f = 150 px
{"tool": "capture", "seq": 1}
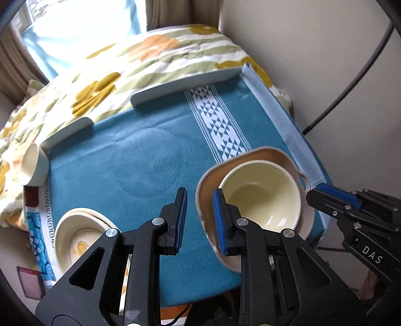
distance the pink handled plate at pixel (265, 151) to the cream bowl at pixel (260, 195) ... 6.3cm.
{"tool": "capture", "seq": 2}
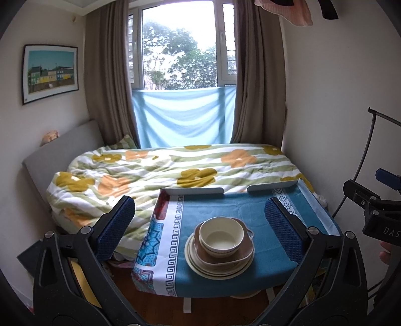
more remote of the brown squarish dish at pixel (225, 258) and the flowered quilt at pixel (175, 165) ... The flowered quilt.
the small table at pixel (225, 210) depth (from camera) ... 56.4cm.
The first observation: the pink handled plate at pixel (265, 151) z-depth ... 19.9cm.
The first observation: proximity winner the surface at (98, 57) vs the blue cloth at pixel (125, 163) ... The blue cloth at pixel (125, 163).
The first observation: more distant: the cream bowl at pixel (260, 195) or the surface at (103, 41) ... The surface at (103, 41).
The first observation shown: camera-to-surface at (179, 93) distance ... 31.8cm.
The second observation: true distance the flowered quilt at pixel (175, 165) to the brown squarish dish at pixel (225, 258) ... 98.7cm.
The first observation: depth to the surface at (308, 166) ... 23.1cm.
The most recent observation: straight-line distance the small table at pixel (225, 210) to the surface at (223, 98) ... 137.6cm.
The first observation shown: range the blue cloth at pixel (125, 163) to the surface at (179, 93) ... 18.4cm.
